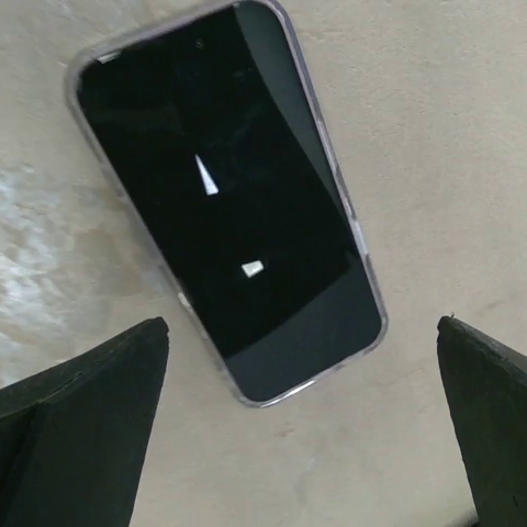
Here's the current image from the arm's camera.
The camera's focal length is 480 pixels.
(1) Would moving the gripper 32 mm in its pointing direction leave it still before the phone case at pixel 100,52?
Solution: yes
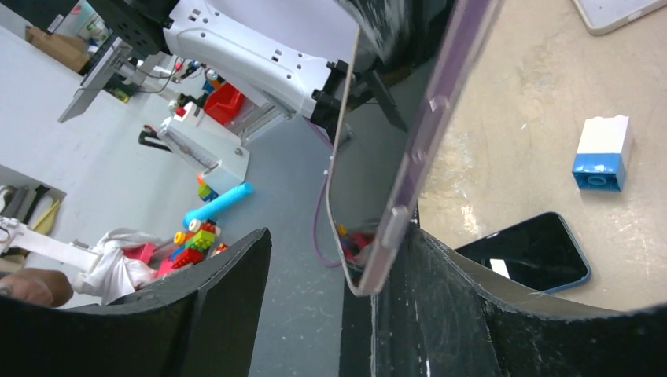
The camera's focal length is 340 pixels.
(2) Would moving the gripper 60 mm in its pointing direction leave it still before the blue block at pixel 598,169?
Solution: yes
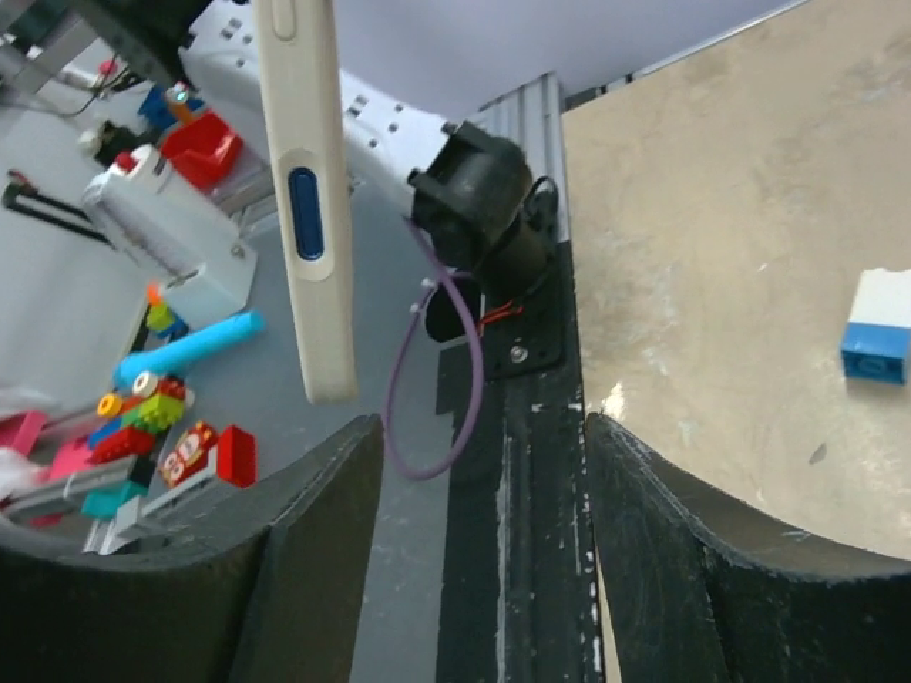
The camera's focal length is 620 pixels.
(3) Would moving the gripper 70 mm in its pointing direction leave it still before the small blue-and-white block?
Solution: yes
